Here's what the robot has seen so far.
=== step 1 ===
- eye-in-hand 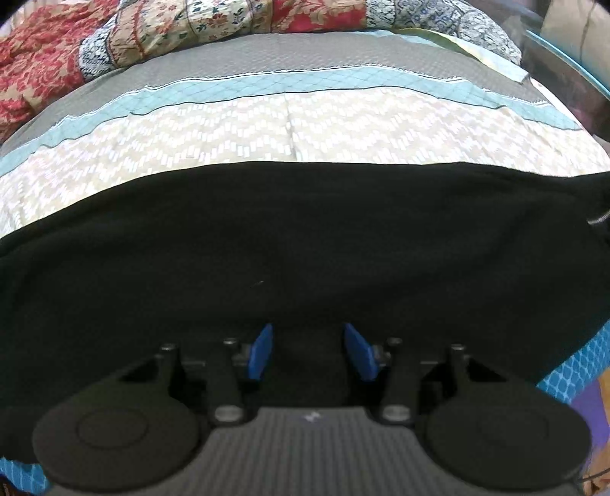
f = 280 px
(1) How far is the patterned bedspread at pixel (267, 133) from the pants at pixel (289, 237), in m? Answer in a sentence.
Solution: From the patterned bedspread at pixel (267, 133) to the pants at pixel (289, 237) it is 0.164 m.
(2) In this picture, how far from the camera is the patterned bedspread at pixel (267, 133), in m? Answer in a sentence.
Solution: The estimated depth of the patterned bedspread at pixel (267, 133) from the camera is 0.275 m.
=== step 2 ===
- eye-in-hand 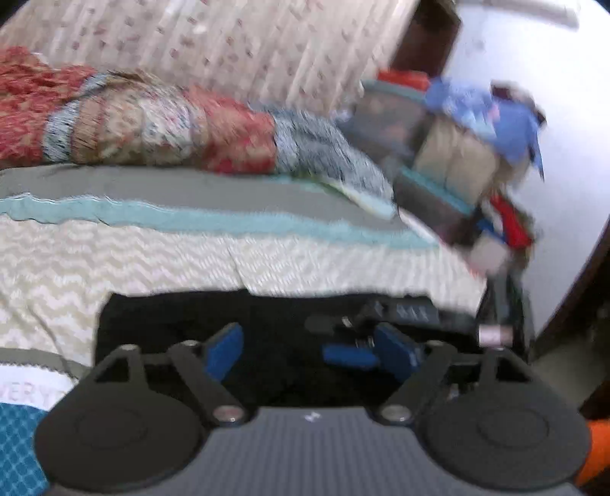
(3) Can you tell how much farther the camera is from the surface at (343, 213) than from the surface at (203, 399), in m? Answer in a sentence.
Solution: In this image, the surface at (343, 213) is behind the surface at (203, 399) by roughly 0.712 m.
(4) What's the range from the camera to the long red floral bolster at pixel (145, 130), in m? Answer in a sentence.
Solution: Looking through the camera, the long red floral bolster at pixel (145, 130) is about 0.544 m away.
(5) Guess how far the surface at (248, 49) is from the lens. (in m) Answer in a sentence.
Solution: Measured from the camera, the surface at (248, 49) is 1.058 m away.
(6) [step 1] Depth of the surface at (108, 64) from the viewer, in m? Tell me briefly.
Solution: The depth of the surface at (108, 64) is 0.371 m.
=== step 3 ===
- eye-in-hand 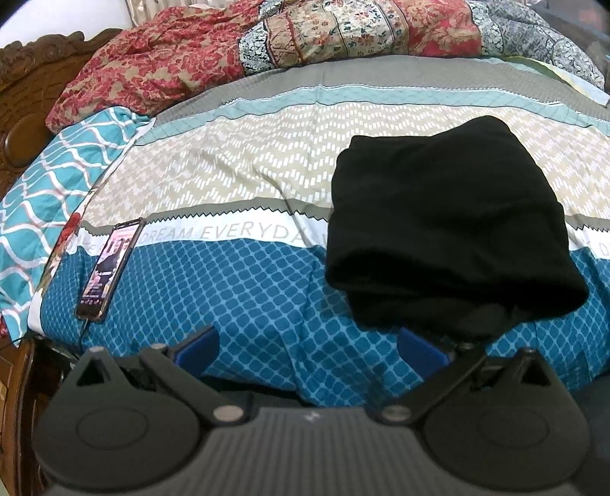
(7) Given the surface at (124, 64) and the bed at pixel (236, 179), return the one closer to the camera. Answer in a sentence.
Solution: Of the surface at (124, 64) and the bed at pixel (236, 179), the one in front from the camera's view is the bed at pixel (236, 179).
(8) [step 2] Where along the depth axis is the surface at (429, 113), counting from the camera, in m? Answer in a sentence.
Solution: The estimated depth of the surface at (429, 113) from the camera is 1.053 m.
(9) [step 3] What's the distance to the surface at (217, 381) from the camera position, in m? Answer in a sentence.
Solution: From where the picture was taken, the surface at (217, 381) is about 0.233 m away.
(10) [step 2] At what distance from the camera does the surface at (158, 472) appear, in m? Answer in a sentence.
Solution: Along the camera's viewing axis, the surface at (158, 472) is 0.038 m out.
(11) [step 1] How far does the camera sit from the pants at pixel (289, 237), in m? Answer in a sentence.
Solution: Measured from the camera, the pants at pixel (289, 237) are 0.168 m away.
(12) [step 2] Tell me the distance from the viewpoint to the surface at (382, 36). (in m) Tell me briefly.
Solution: The surface at (382, 36) is at a depth of 1.315 m.
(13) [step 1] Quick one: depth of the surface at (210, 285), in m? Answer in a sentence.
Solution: The distance from the camera to the surface at (210, 285) is 0.153 m.
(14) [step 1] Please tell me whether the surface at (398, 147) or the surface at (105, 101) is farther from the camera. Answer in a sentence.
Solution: Given the surface at (398, 147) and the surface at (105, 101), the farther one from the lens is the surface at (105, 101).
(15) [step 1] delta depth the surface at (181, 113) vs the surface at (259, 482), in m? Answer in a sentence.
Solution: Along the depth axis, the surface at (181, 113) lies beyond the surface at (259, 482) by 0.260 m.
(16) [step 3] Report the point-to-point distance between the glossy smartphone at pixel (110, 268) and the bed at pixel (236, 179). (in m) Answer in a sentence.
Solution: The actual distance between the glossy smartphone at pixel (110, 268) and the bed at pixel (236, 179) is close to 0.211 m.
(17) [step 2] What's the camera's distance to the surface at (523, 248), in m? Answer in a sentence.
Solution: Along the camera's viewing axis, the surface at (523, 248) is 0.785 m out.
